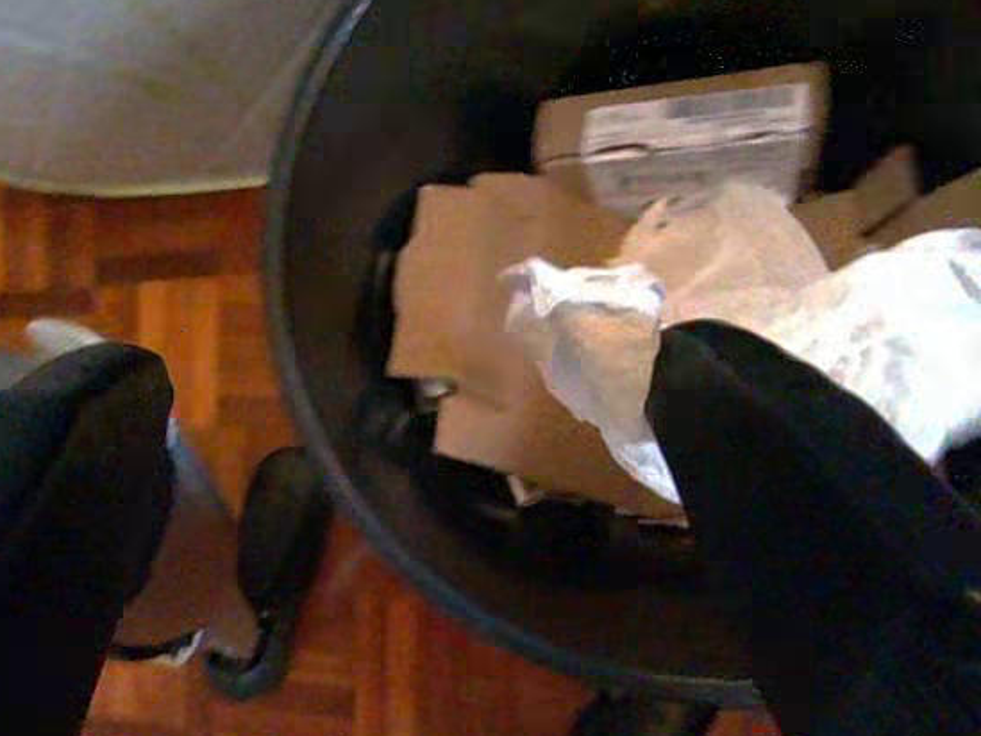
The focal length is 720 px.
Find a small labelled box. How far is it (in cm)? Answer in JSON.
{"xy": [695, 122], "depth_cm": 32.7}
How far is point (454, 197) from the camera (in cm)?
34.9
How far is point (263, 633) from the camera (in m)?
0.57
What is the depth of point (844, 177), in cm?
33.4
